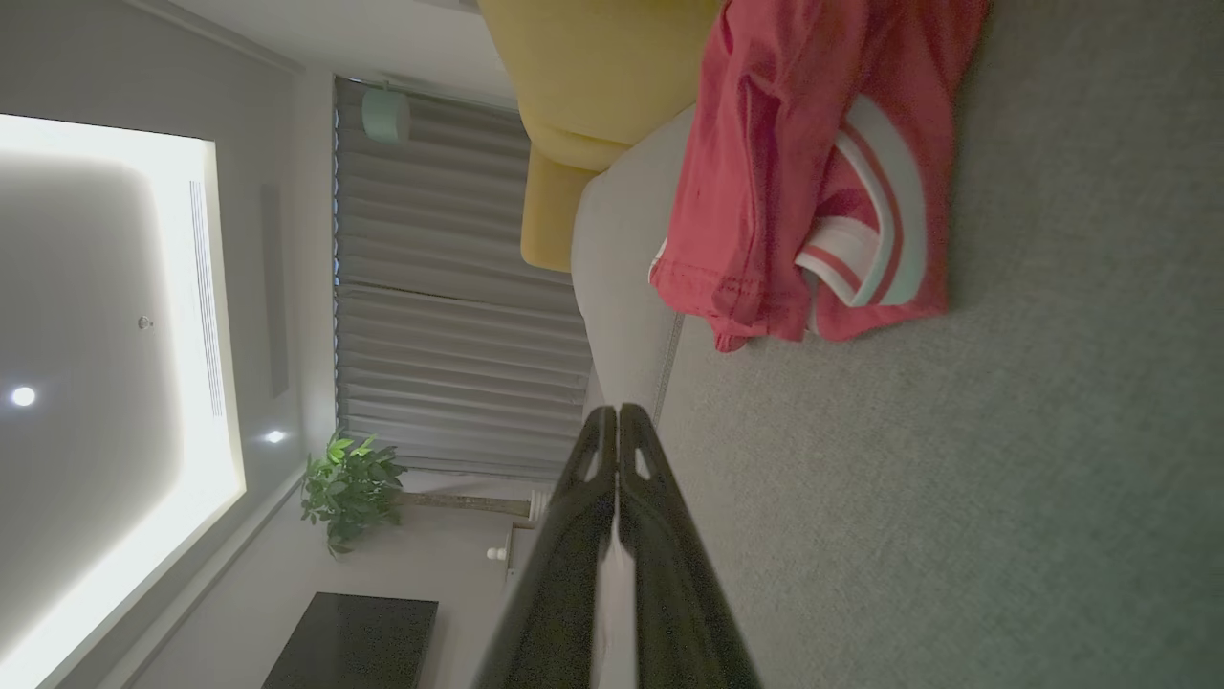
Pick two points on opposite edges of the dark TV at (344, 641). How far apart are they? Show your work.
Physical size ≈ 71.7 cm
Endpoints: (288, 641), (427, 641)
Size in pixels = 427 − 288 = 139 px
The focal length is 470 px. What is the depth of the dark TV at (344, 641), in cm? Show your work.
Distance from the camera = focal length × physical size ÷ size in pixels = 470 × 71.7 ÷ 139 = 242.4 cm
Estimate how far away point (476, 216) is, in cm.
359.4
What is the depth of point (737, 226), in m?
0.18
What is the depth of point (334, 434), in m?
3.89
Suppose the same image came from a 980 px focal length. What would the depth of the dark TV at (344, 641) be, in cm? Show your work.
Distance from the camera = focal length × physical size ÷ size in pixels = 980 × 71.7 ÷ 139 = 505.5 cm
